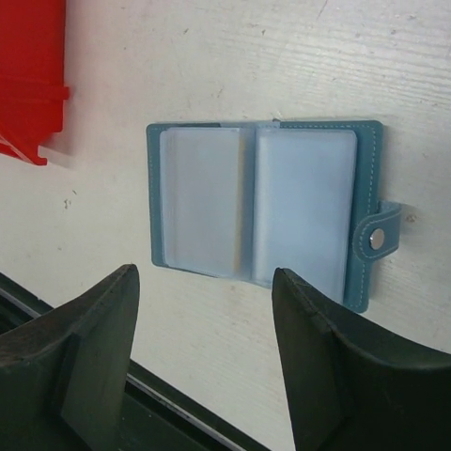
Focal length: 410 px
find the forward offset of the card holder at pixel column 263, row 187 from the fingertips along the gripper's axis
Use a full sentence.
Answer: In the pointing direction, the distance still to close between the jaws and the card holder is 9.6 cm.
The card holder, relative to the gripper: left side or right side? Use a full sentence.
Answer: The lateral correction needed for the card holder is to the right.
